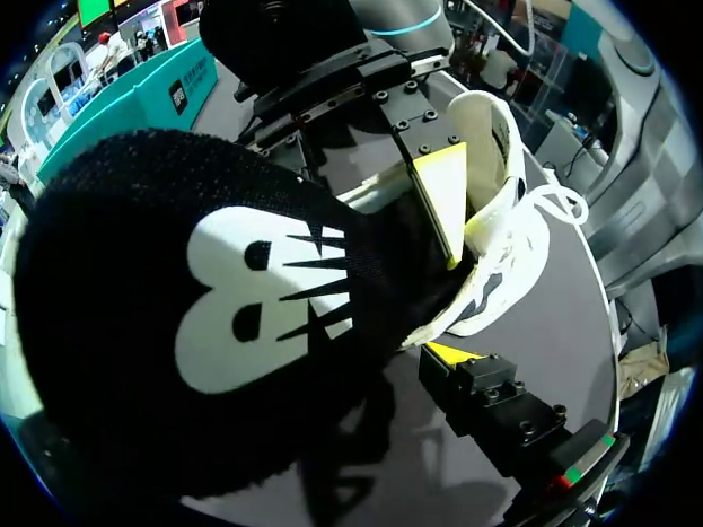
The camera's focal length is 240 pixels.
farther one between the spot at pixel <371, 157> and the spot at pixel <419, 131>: spot at pixel <371, 157>
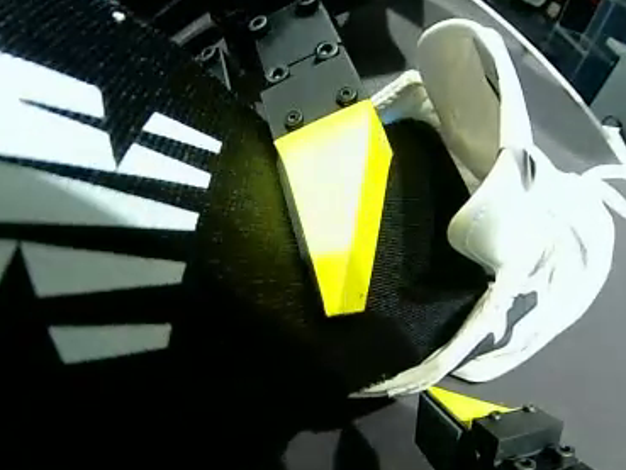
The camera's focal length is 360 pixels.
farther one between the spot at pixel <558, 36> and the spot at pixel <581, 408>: spot at pixel <558, 36>
